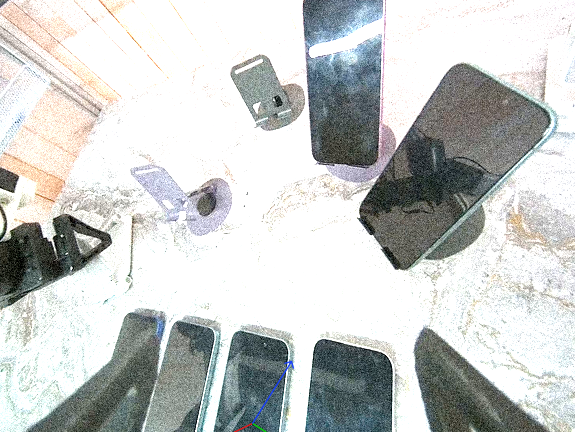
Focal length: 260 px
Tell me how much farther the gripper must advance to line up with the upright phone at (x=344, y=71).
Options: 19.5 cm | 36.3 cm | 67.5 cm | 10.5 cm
19.5 cm
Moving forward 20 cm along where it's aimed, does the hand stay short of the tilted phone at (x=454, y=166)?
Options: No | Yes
No
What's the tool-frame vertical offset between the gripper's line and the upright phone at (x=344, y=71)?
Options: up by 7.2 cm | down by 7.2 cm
up by 7.2 cm
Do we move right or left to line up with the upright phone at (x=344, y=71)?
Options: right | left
right
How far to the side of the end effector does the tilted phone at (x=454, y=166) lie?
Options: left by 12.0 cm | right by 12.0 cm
right by 12.0 cm
